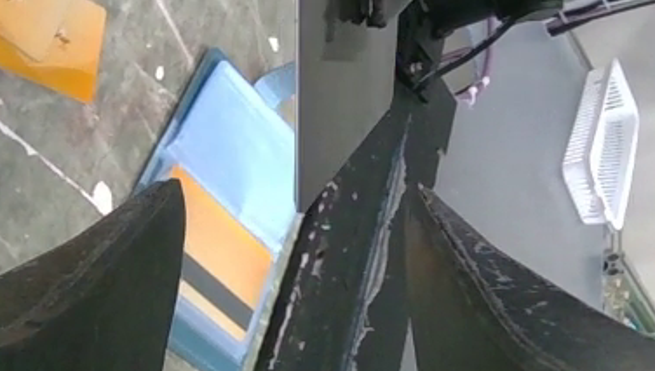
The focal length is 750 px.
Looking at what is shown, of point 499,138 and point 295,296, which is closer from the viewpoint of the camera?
point 295,296

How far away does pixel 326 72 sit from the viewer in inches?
6.03

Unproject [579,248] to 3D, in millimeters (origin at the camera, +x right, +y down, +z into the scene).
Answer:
(293, 72, 888)

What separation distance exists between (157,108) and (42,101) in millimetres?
68

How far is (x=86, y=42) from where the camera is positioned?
0.363m

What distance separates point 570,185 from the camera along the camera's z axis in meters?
0.889

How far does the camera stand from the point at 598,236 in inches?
37.32

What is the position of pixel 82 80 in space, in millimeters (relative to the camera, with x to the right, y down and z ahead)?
(-118, -50, 357)

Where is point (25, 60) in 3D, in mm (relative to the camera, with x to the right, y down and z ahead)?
(-136, -57, 334)

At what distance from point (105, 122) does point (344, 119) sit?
0.232m

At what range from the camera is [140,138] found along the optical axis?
0.382 m

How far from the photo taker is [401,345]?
534 millimetres

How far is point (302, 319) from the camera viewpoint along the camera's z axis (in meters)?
0.458

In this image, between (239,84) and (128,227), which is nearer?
(128,227)

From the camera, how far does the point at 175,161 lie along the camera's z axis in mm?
388

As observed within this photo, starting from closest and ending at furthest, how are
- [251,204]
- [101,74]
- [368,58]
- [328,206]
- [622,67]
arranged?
[368,58]
[101,74]
[251,204]
[328,206]
[622,67]

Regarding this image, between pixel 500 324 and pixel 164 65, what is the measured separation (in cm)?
34.8

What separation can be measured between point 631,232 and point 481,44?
1.189m

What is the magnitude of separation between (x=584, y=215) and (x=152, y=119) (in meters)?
0.652

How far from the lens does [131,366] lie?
11.3 cm

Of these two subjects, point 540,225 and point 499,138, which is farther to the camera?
point 540,225

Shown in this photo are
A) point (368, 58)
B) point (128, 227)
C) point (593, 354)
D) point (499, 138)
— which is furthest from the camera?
point (499, 138)
